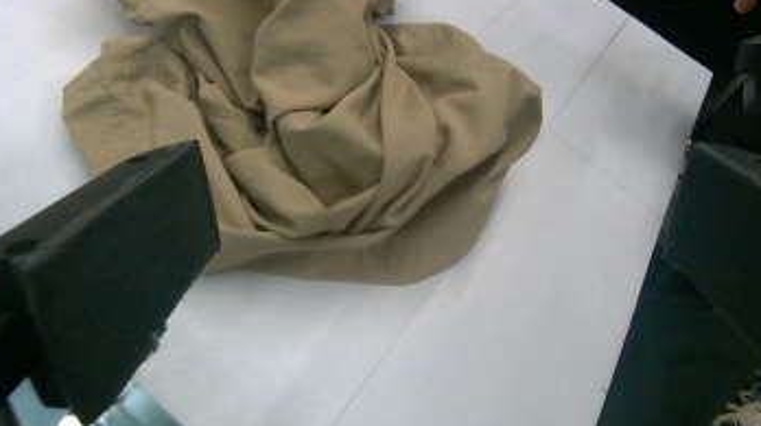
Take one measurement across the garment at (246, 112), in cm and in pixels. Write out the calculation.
Actual size ≈ 21.8 cm
Opposite edges: (64, 112), (541, 112)
Apparent size = 541 − 64 = 477 px
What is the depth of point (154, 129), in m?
0.214
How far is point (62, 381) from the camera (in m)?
0.058
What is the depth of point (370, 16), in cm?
24.2
